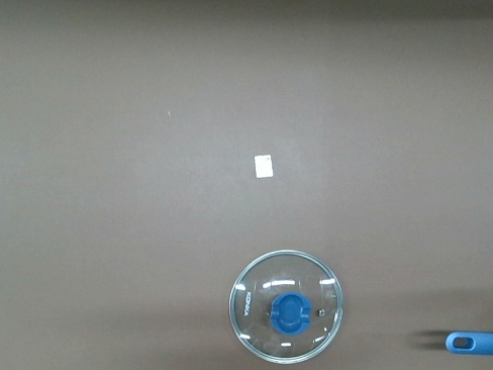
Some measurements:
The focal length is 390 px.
[request] Ignore everything else; how wide is the blue knob near (291, 307)?
[reply] The real width of the blue knob near (291, 307) is roughly 5.4 centimeters.
[request] What is the depth value of the blue knob near (291, 307)?
[reply] Seen from the camera, the blue knob near (291, 307) lies at a depth of 55.2 centimeters.
[request] please estimate depth for the small white tag near (262, 161)
[reply] The distance between the lens and the small white tag near (262, 161) is 58.3 centimeters.
